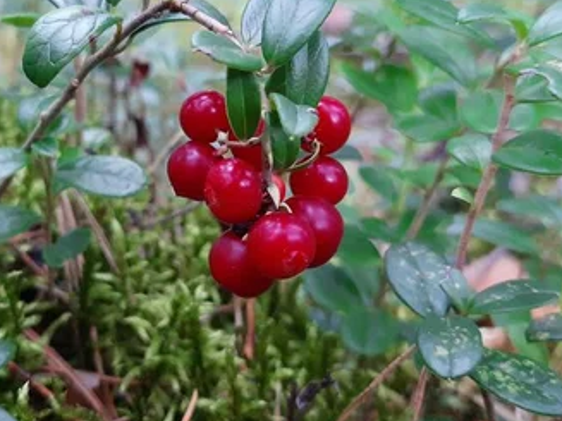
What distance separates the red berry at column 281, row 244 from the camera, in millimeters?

~121 mm

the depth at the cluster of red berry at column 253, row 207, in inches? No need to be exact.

~5 in

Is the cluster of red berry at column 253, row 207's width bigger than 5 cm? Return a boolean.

false

